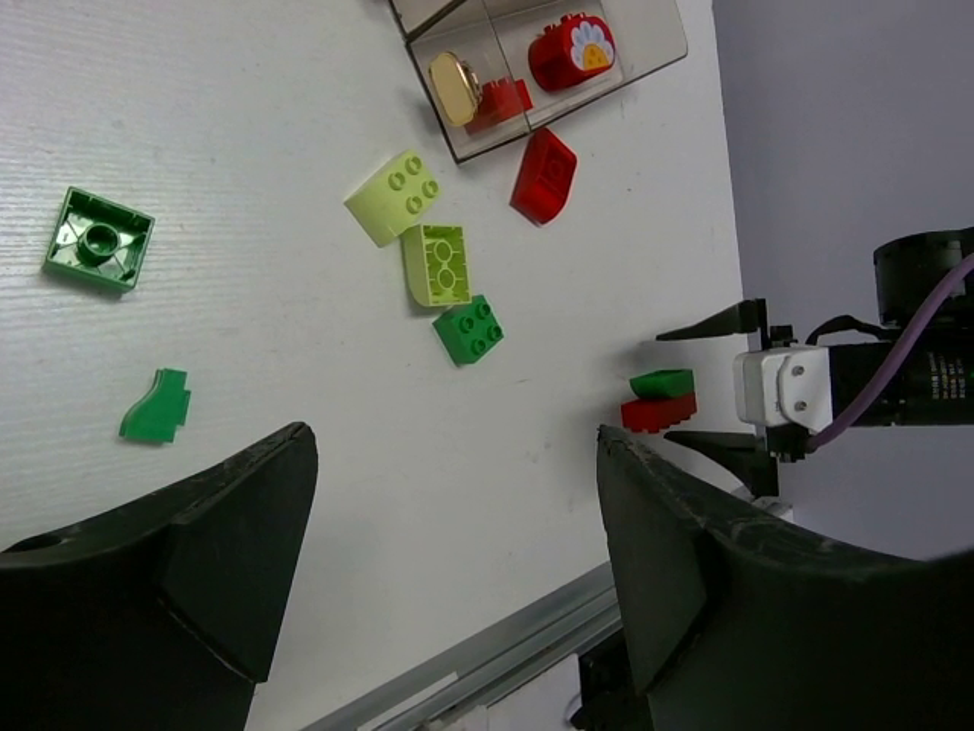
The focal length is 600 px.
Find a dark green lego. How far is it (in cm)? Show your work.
Position in the image: (99, 242)
Endpoints: (88, 280), (110, 203)
Span in the image = sqrt((110 - 88)^2 + (280 - 203)^2) = 80 px
Real span: about 3.3 cm
Distance from the camera = focal length * real span / span in the image = 600 * 3.3 / 80 = 24.8 cm
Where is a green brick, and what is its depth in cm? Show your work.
Position in the image: (467, 328)
Endpoints: (445, 344), (495, 319)
Span in the image = sqrt((495 - 445)^2 + (344 - 319)^2) = 56 px
Real span: about 3.6 cm
Distance from the camera = focal length * real span / span in the image = 600 * 3.6 / 56 = 38.6 cm
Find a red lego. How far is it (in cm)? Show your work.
Position in the image: (542, 186)
Endpoints: (532, 221), (557, 138)
Span in the image = sqrt((557 - 532)^2 + (221 - 138)^2) = 87 px
Real span: about 6.0 cm
Distance from the camera = focal length * real span / span in the image = 600 * 6.0 / 87 = 41.4 cm
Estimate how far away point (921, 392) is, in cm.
36.1
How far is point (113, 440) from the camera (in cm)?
25.8
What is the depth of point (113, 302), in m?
0.26
